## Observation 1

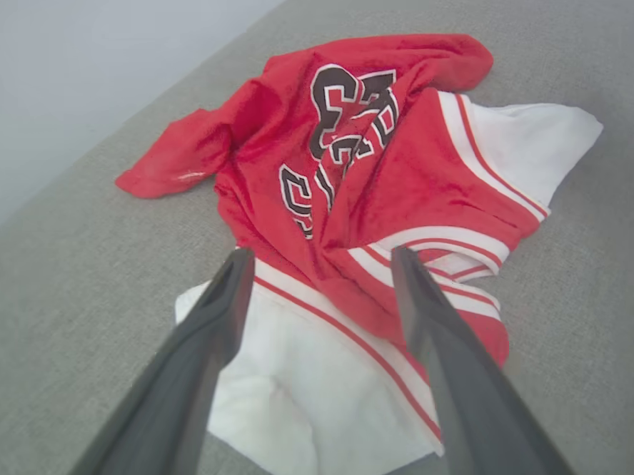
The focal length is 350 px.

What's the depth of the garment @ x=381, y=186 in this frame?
roughly 238 mm

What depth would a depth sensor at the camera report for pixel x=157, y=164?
roughly 277 mm

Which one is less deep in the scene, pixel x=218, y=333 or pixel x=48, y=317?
pixel x=218, y=333

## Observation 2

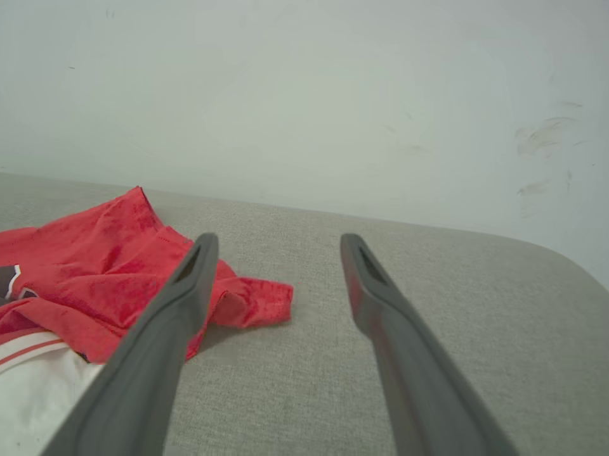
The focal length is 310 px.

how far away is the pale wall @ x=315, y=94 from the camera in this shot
roughly 522 mm

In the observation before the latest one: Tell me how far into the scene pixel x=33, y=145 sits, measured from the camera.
roughly 448 mm

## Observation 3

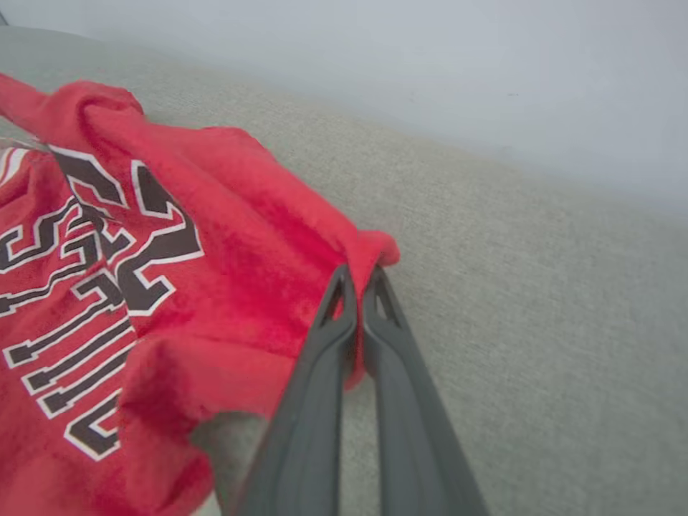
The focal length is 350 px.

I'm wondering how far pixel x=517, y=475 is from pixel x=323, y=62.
roughly 454 mm

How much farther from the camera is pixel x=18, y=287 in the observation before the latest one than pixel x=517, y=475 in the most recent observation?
54 mm

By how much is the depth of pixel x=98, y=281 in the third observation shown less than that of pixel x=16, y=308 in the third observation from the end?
62 mm

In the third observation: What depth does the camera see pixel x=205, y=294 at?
roughly 167 mm

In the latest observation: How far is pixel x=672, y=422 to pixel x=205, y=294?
roughly 248 mm

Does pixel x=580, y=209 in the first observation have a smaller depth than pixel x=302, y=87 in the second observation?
yes

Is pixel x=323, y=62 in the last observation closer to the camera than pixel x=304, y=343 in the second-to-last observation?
no

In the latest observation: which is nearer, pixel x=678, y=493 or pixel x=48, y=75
pixel x=678, y=493

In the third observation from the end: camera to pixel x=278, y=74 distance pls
roughly 256 mm

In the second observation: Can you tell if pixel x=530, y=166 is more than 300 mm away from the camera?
yes

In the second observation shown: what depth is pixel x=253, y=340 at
roughly 233 mm

